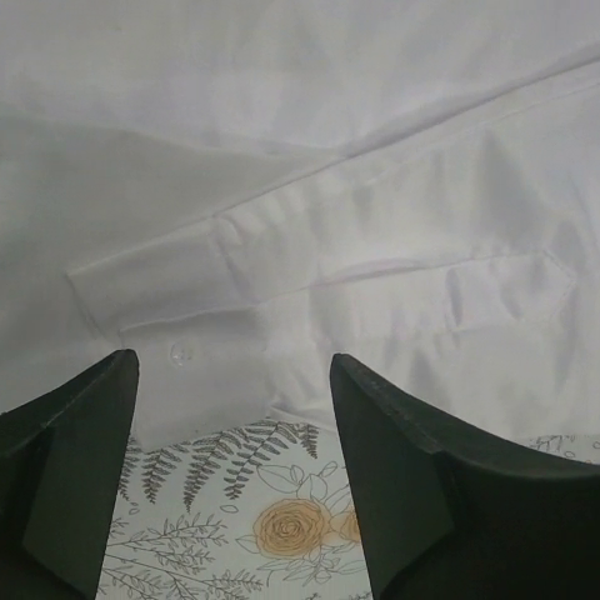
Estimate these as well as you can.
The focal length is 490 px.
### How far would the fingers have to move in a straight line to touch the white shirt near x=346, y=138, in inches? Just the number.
3.8

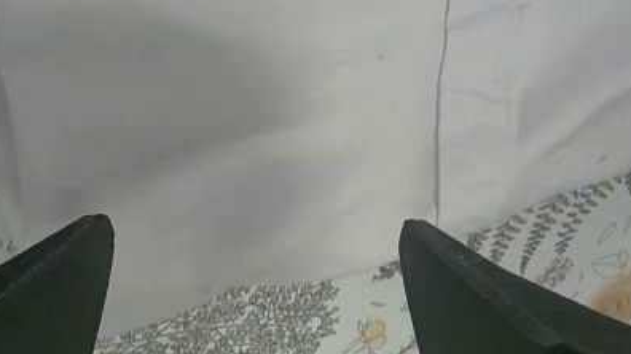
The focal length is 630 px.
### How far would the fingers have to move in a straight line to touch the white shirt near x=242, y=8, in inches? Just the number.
2.8

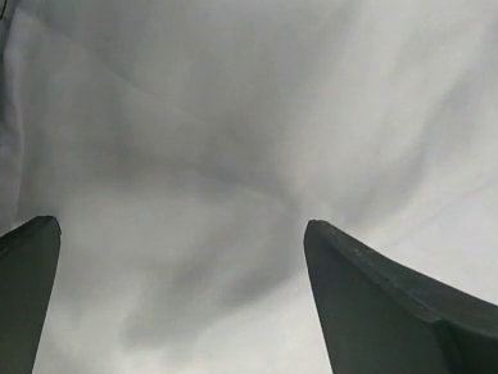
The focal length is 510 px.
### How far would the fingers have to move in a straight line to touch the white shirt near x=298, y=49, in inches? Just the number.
2.4

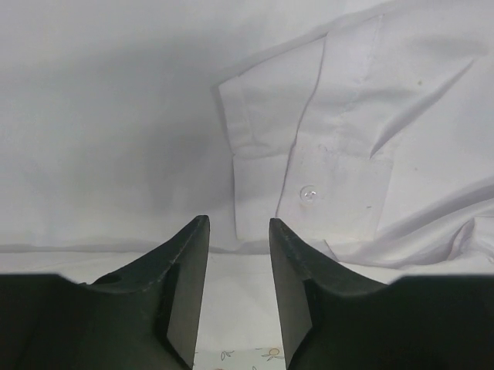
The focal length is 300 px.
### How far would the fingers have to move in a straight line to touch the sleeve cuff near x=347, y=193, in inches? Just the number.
3.6

